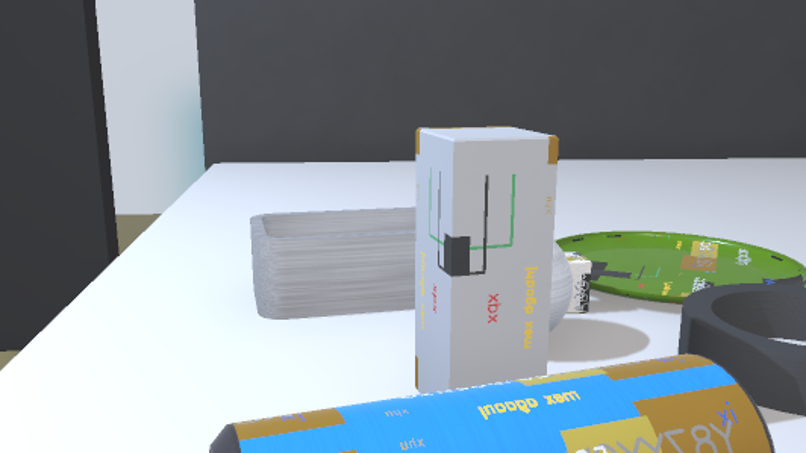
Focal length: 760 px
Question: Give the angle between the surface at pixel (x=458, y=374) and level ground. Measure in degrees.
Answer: 90

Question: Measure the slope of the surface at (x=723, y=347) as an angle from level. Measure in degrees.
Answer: 90

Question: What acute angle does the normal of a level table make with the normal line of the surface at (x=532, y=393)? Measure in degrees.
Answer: 3

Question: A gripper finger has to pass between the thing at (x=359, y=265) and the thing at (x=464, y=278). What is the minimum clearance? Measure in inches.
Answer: 4

